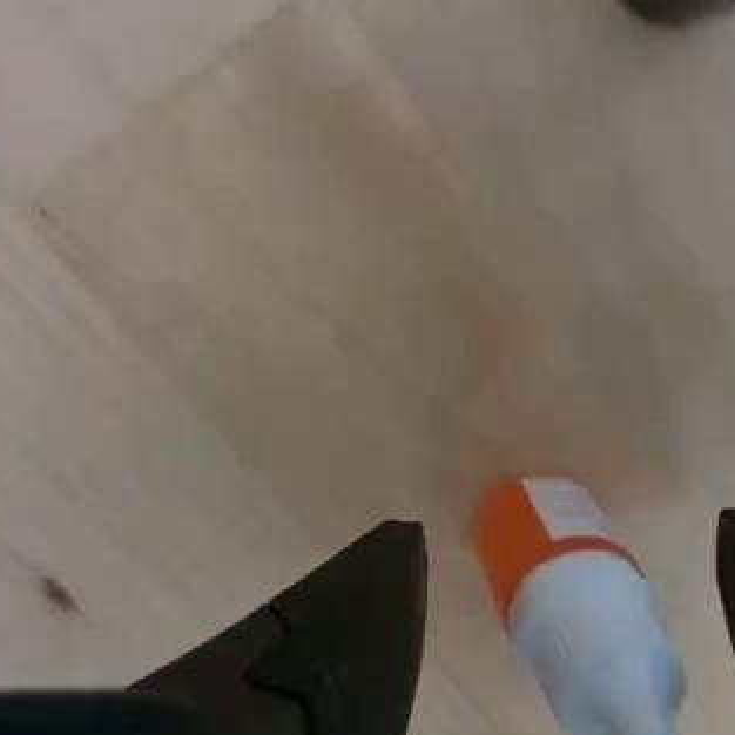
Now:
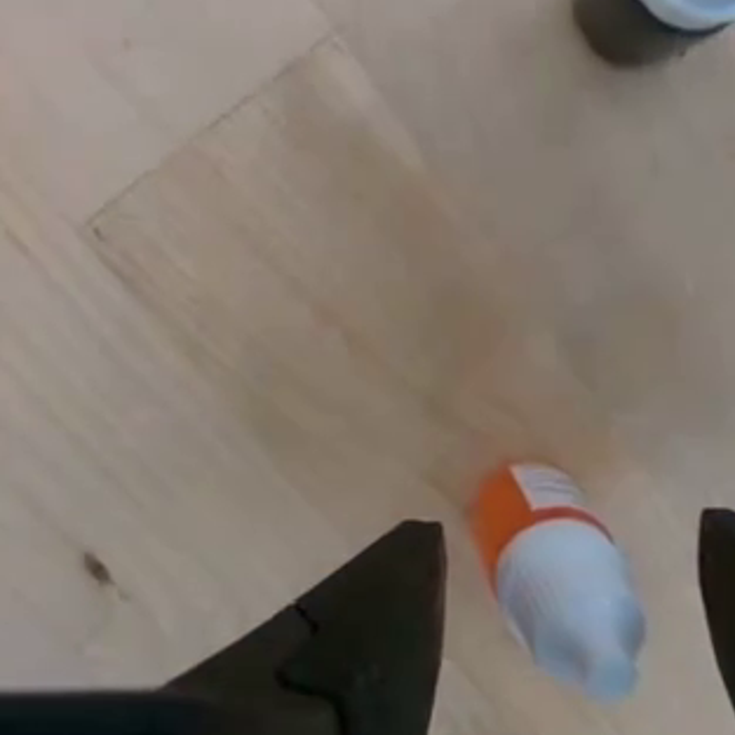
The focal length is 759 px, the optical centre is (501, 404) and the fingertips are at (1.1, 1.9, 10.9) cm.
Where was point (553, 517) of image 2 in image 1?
[576, 549]
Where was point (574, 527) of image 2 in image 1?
[600, 561]
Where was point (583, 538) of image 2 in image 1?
[611, 575]
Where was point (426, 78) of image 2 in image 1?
[429, 33]
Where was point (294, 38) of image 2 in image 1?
out of view
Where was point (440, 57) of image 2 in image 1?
[446, 9]
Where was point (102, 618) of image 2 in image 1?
[66, 648]
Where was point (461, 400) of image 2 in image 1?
[464, 405]
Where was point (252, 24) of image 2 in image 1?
out of view
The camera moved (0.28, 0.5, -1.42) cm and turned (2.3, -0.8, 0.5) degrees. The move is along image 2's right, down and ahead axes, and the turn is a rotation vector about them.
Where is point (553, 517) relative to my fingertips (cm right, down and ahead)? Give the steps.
Same point in image 1: (576, 549)
Lens distortion: small
Corrected for the turn = (576, 549) rotated by (-2.3, 0.8, -0.5) degrees = (589, 580)
Shift in y = 580 − 517 = 63 px
Pixels from centre = 580 − 404 = 176 px
Depth = (focal length × move down − pixels from centre × move ahead) / shift = (759 × 0.5 − 176 × (-1.42)) / 63 = (379.5 − (-249.92)) / 63 = 629.42 / 63 = 10.0 cm
Right of the camera = (x − centre x) × depth / focal length = (553 − 501) × 10.0 / 759 = 0.7 cm
Down from the camera = (y − centre y) × depth / focal length = (517 − 404) × 10.0 / 759 = 1.5 cm
Offset = (right, down, depth) − fingertips = (0.7, 1.5, 10.0) − (1.1, 1.9, 10.9) = (-0.4, -0.4, -0.9) cm
Between the fingers? yes
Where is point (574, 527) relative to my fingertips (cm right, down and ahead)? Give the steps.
Same point in image 1: (600, 561)
Lens distortion: small
Corrected for the turn = (600, 561) rotated by (-2.3, 0.8, -0.5) degrees = (613, 592)
Shift in y = 592 − 527 = 65 px
Pixels from centre = 592 − 404 = 188 px
Depth = (focal length × move down − pixels from centre × move ahead) / shift = (759 × 0.5 − 188 × (-1.42)) / 65 = (379.5 − (-266.96)) / 65 = 646.46 / 65 = 9.9 cm
Right of the camera = (x − centre x) × depth / focal length = (574 − 501) × 9.9 / 759 = 1.0 cm
Down from the camera = (y − centre y) × depth / focal length = (527 − 404) × 9.9 / 759 = 1.6 cm
Offset = (right, down, depth) − fingertips = (1.0, 1.6, 9.9) − (1.1, 1.9, 10.9) = (-0.1, -0.3, -1.0) cm
Between the fingers? yes
